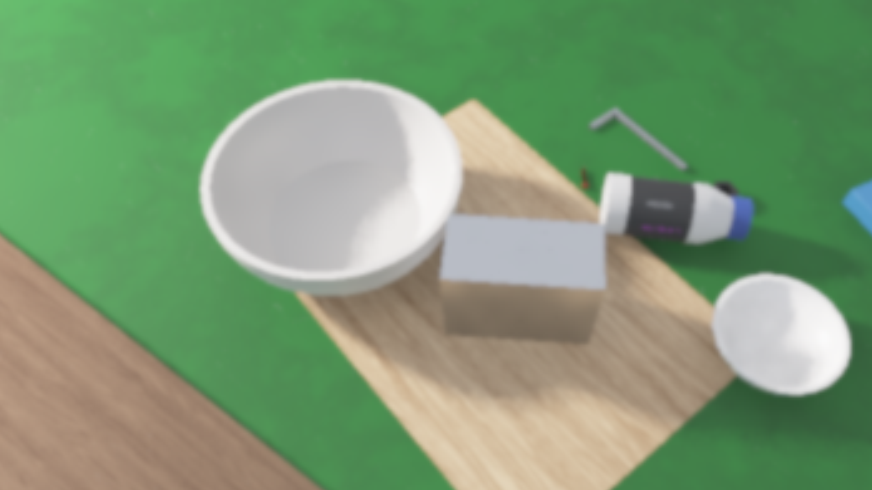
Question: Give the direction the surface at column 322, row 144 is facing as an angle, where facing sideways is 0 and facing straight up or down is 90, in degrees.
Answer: 42 deg

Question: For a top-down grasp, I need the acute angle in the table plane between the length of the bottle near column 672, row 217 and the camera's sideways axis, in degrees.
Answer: 10 deg

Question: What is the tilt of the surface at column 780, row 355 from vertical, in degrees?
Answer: 90 deg

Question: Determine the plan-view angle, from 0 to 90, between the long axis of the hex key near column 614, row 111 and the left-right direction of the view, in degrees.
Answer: 53 deg

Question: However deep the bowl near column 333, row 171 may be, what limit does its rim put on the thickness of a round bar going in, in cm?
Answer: 16.6 centimetres

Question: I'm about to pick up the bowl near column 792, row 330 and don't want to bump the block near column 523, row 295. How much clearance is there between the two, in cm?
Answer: 7.8 centimetres

